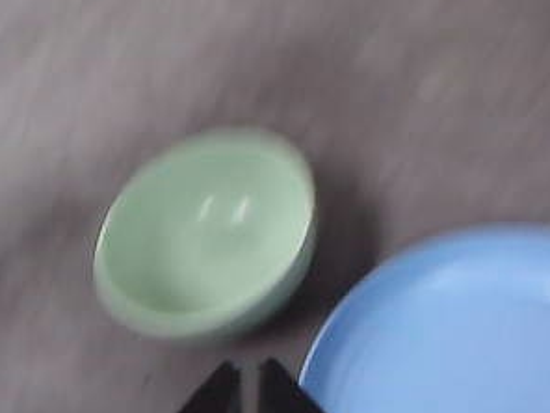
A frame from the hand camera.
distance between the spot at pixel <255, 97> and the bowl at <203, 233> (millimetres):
120
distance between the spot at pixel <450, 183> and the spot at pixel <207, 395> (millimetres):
408
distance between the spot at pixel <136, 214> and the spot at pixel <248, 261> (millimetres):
81
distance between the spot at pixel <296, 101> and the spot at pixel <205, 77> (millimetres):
87
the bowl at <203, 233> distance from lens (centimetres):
53.7
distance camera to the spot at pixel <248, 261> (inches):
20.2
